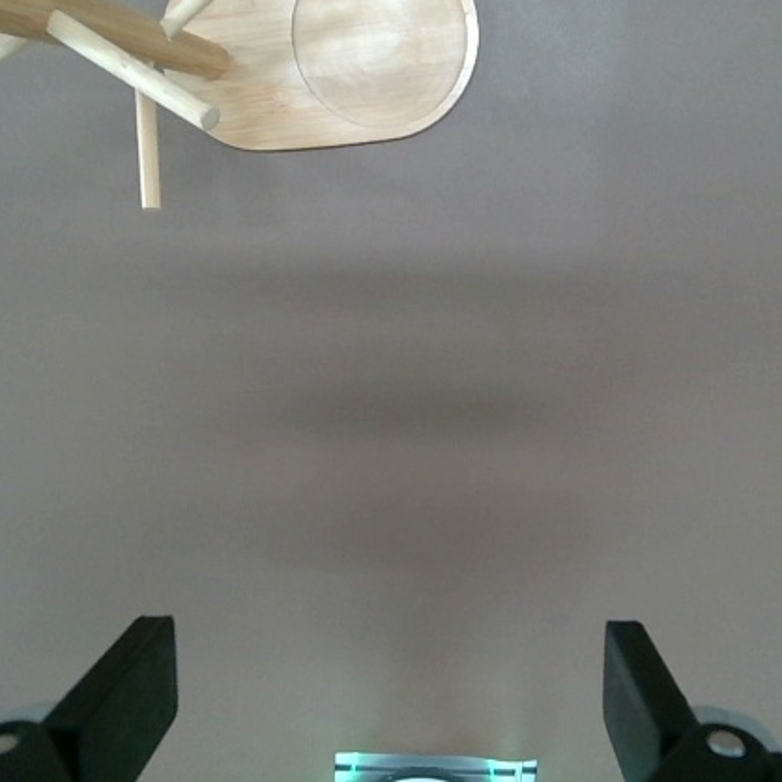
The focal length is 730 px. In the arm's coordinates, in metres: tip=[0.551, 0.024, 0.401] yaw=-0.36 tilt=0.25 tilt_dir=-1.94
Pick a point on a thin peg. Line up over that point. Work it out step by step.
Thin peg: pixel (70, 30)
Going straight down, the gripper lands at: (425, 259)
Offset right in the picture ≈ -0.128 m
Offset up in the picture ≈ 0.141 m
Picture right, in the arm's axes = (cos(yaw), sin(yaw)) = (cos(-0.36), sin(-0.36)) = (0.936, -0.352)
Picture up, in the arm's axes = (-sin(yaw), cos(yaw)) = (0.352, 0.936)
Move = offset right × picture right + offset up × picture up = -0.128 × (0.936, -0.352) + 0.141 × (0.352, 0.936) = (-0.070, 0.177) m
New position = tip + move = (0.551, 0.024) + (-0.070, 0.177) = (0.481, 0.201) m
Length of the move = √((-0.070)² + 0.177²) = 0.190 m
Lined up to begin with (within 0.02 m)? 0.190 ≥ 0.02, so no
